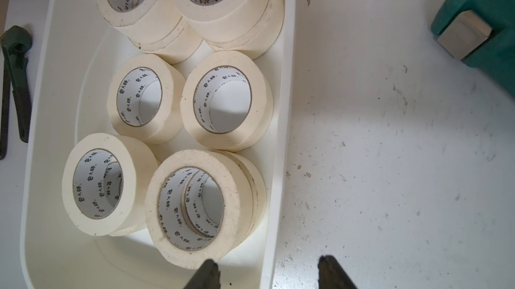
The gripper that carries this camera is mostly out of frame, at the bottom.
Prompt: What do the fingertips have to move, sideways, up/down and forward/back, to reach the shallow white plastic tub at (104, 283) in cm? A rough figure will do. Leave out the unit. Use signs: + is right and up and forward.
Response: -23, -18, +11

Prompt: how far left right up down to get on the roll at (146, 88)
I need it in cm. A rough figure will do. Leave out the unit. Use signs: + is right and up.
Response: -20, +4

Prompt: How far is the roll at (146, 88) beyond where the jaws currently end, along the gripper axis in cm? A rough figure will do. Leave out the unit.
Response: 27

